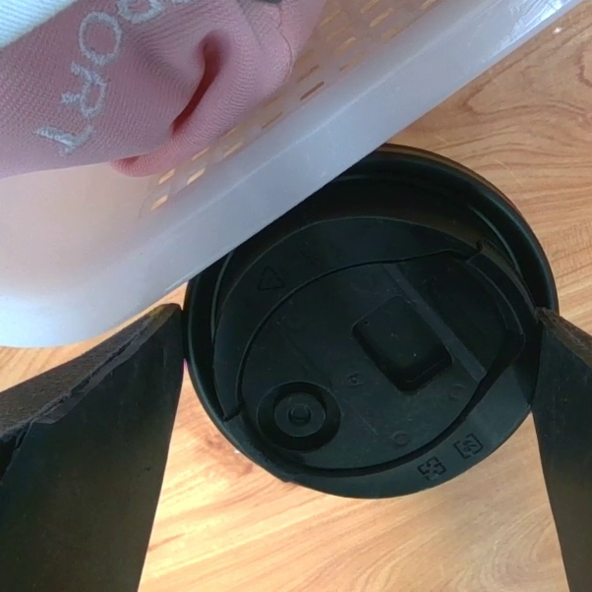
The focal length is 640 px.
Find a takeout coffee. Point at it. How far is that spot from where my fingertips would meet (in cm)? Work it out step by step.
Where the fingertips would meet: at (357, 325), depth: about 14.9 cm
Takeout coffee: at (373, 356), depth: about 13.8 cm
Forward = object depth - fingertip depth = 13.8 - 14.9 = -1.1 cm
Right of the fingertips: about 0.3 cm
Down from the fingertips: about 0.5 cm
Straight-line distance = sqrt(forward^2 + right^2 + down^2) = sqrt((-1.1)^2 + 0.3^2 + 0.5^2) = 1.2 cm
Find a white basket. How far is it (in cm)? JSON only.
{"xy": [18, 253], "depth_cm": 13.7}
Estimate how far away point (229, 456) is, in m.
0.275
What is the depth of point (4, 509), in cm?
7.2
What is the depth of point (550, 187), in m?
0.234
